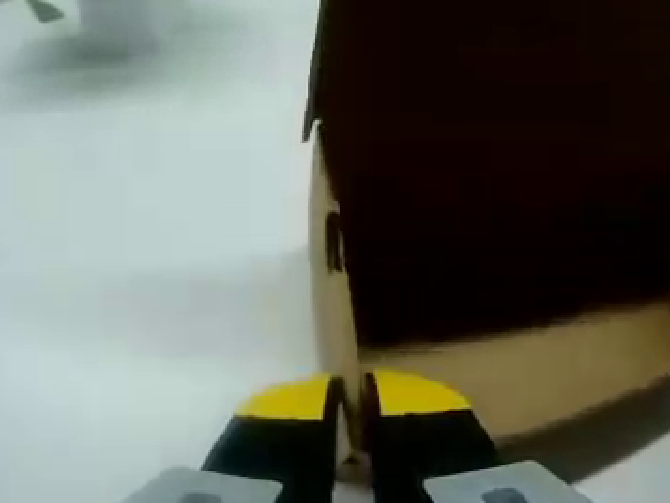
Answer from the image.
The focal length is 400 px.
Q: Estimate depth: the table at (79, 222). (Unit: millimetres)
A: 246mm
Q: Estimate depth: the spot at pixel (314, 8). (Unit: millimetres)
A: 580mm
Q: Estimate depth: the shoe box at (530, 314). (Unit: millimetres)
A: 218mm
